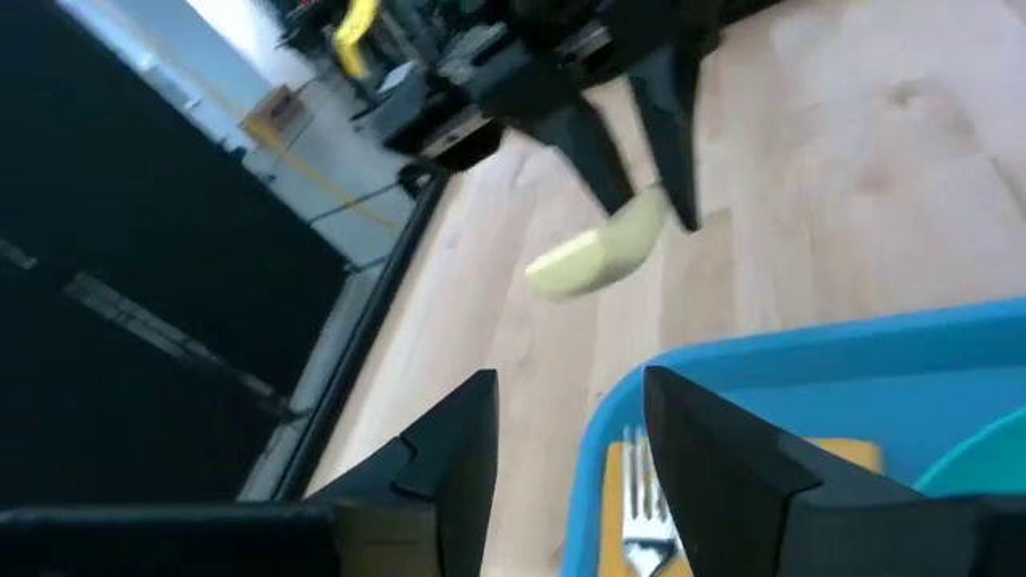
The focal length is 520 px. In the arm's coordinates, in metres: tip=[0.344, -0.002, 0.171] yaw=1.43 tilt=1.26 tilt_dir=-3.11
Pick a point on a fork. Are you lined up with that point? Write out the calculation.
Fork: at (650, 529)
Where the gripper would land if lowered straight down: below the image
Gap right in the image ≈ -0.031 m
Gap up in the image ≈ 0.042 m
Image right, in the arm's axes = (cos(yaw), sin(yaw)) = (cos(1.43), sin(1.43)) = (0.140, 0.990)
Image up, in the arm's axes = (-sin(yaw), cos(yaw)) = (-0.990, 0.140)
Move = gap right * image right + gap up * image up = -0.031 * (0.140, 0.990) + 0.042 * (-0.990, 0.140) = (-0.046, -0.025) m
Goal = tip + move = (0.344, -0.002) + (-0.046, -0.025) = (0.298, -0.027) m
Length of the move = sqrt((-0.046)^2 + (-0.025)^2) = 0.052 m
Lined up (within 0.02 m)? 0.052 >= 0.02, so no
